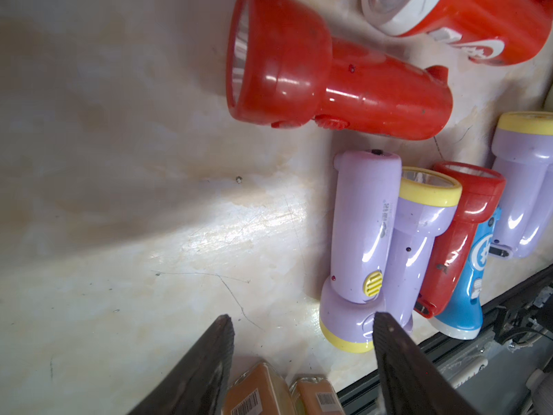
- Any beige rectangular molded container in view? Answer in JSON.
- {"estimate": false}
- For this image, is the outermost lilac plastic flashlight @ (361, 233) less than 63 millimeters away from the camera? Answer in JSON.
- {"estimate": false}
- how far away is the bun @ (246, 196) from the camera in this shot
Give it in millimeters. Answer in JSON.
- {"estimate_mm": null}
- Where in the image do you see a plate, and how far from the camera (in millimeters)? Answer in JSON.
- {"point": null, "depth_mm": null}
